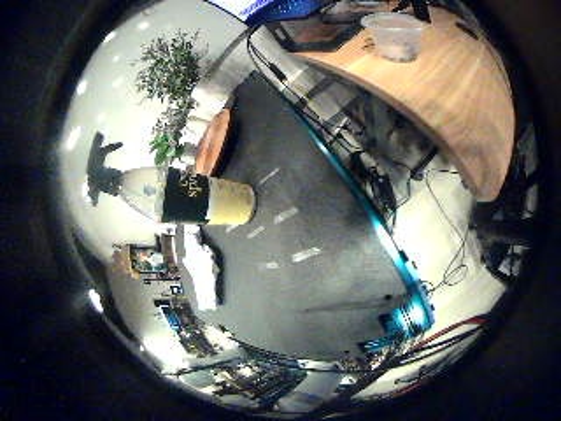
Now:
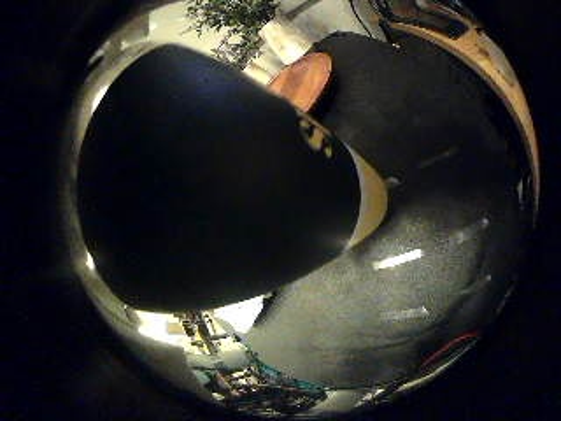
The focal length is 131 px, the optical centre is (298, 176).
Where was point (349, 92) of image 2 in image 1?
[242, 138]
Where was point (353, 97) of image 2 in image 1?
[243, 142]
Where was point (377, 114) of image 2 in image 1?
[249, 154]
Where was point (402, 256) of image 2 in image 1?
[256, 229]
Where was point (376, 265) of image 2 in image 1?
[248, 235]
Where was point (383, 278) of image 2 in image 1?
[252, 242]
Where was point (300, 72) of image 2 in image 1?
[219, 125]
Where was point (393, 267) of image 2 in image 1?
[254, 235]
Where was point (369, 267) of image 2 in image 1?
[247, 237]
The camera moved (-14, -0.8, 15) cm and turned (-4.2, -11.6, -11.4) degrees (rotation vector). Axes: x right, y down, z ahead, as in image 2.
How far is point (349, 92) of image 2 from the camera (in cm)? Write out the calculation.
In image 1: (242, 138)
Lens distortion: too large to triangulate
Estimated depth ≈ 18.5 cm
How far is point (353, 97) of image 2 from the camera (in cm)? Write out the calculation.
In image 1: (243, 142)
Lens distortion: too large to triangulate
Estimated depth ≈ 17.7 cm
